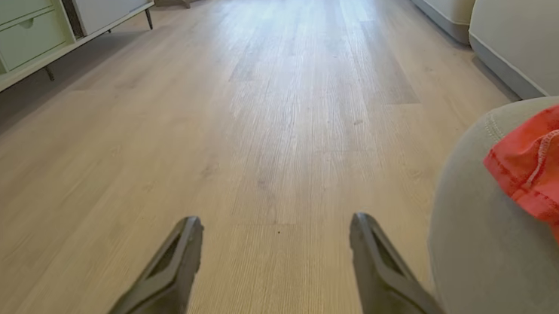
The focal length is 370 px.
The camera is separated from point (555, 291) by 0.274 m.
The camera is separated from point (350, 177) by 0.964 m.
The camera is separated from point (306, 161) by 1.047 m.
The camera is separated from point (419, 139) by 1.087 m.
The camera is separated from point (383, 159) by 1.020 m.
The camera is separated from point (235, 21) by 2.650 m.
